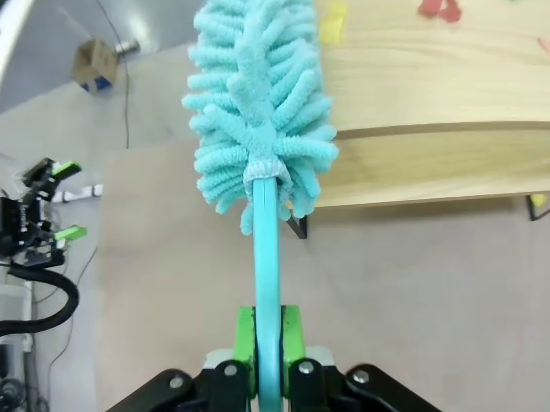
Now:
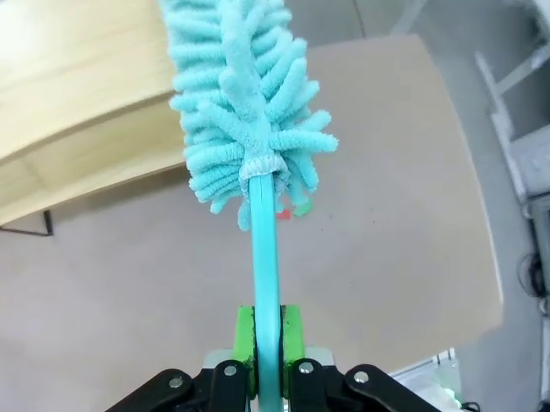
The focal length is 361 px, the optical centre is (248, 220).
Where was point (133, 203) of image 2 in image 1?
[412, 223]
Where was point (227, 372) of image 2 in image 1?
on the gripper
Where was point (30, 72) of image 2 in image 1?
[494, 42]
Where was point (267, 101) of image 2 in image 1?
moved
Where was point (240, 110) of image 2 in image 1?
moved
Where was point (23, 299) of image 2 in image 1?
[243, 303]
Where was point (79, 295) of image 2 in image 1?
[325, 313]
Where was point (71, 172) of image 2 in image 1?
[407, 171]
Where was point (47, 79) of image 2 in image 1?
[519, 59]
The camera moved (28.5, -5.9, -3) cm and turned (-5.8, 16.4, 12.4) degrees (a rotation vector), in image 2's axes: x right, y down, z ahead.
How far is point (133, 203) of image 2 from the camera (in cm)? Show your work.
Match in image 1: (412, 223)
Lens distortion: too large to triangulate
Estimated depth: about 59.7 cm
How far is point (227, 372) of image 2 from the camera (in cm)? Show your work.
Match in image 1: it moves with the camera, so can't triangulate
Estimated depth: about 10.4 cm
